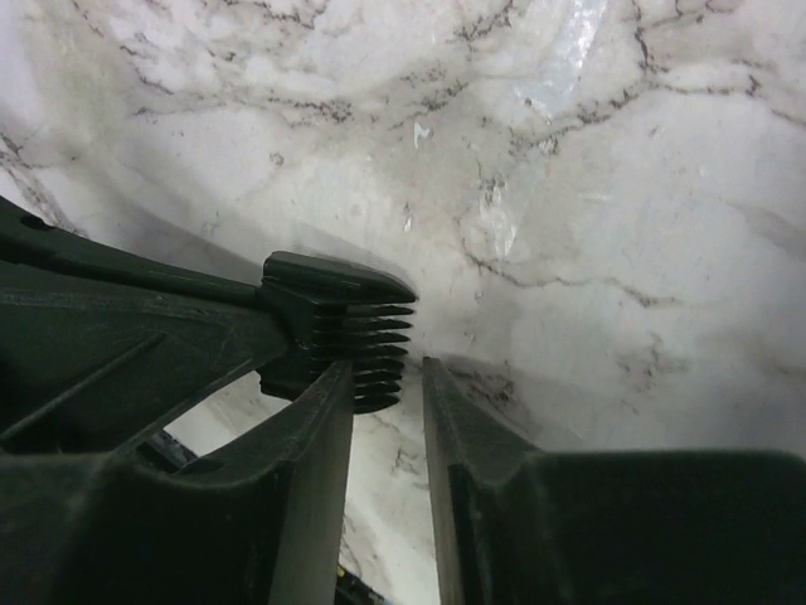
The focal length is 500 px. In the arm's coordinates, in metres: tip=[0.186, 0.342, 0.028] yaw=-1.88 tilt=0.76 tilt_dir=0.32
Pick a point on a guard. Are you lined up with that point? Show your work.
Guard: at (338, 330)
Where the gripper would land, going straight down: (403, 358)
Error right in the image ≈ -0.017 m
Error up in the image ≈ 0.010 m
Image right, in the arm's axes = (cos(yaw), sin(yaw)) = (cos(-1.88), sin(-1.88)) = (-0.304, -0.953)
Image up, in the arm's axes = (-sin(yaw), cos(yaw)) = (0.953, -0.304)
Move = error right * image right + error up * image up = -0.017 * (-0.304, -0.953) + 0.010 * (0.953, -0.304) = (0.015, 0.013) m
Goal = tip + move = (0.186, 0.342) + (0.015, 0.013) = (0.201, 0.355) m
Distance to move = sqrt(0.015^2 + 0.013^2) = 0.01985 m
Lined up (within 0.02 m)? 0.01985 < 0.02, so yes
